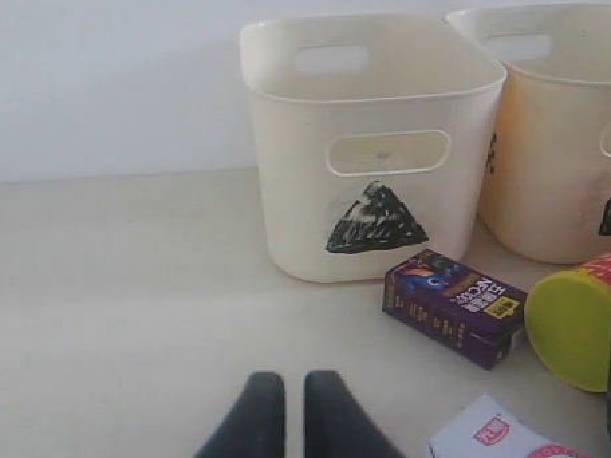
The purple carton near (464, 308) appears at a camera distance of 399 mm.
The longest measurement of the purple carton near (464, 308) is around 92 mm.
